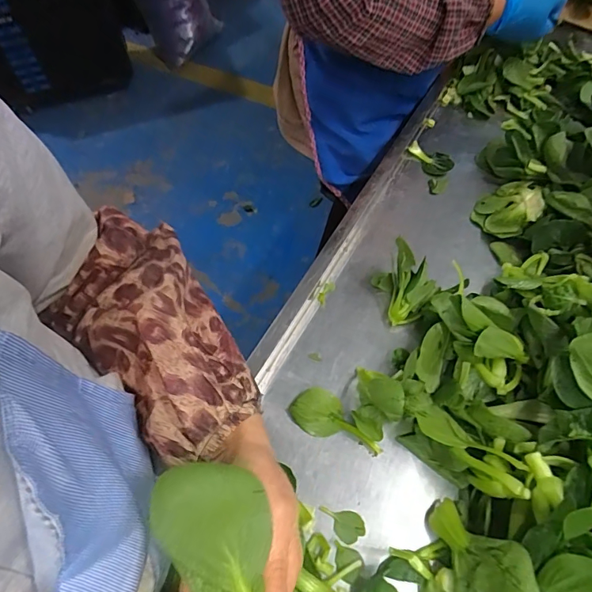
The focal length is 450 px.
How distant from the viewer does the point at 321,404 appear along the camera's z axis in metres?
0.44

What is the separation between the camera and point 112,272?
0.32 metres

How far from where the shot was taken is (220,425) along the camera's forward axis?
291 millimetres

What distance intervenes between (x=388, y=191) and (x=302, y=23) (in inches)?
8.83

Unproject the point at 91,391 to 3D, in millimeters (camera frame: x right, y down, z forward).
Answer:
(-118, 55, 259)

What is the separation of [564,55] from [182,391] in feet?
2.78

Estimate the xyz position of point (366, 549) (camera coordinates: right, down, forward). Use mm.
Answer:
(62, 222, 391)

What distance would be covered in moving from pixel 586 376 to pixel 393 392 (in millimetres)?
152

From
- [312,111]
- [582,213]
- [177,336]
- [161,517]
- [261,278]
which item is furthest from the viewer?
[261,278]

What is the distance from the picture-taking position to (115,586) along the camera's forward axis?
0.25m

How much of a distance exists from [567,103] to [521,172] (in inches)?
8.13

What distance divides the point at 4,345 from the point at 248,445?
15.3 centimetres

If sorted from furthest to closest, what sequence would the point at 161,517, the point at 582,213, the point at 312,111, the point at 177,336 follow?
the point at 312,111, the point at 582,213, the point at 177,336, the point at 161,517

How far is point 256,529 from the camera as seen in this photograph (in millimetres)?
237

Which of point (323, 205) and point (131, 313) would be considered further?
point (323, 205)

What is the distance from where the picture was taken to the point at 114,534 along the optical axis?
24.8 cm

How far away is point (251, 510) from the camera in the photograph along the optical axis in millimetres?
237

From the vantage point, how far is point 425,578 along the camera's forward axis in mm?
365

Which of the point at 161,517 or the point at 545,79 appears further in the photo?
the point at 545,79

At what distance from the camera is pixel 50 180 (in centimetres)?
27.5

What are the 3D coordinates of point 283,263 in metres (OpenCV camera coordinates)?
(-0.044, -0.115, 1.601)

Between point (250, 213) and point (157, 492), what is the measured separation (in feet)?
4.92

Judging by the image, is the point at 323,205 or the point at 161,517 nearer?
the point at 161,517
